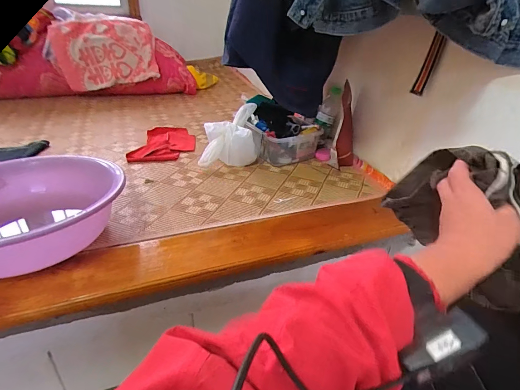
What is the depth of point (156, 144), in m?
1.09
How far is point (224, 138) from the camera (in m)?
0.93
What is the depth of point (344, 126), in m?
0.92
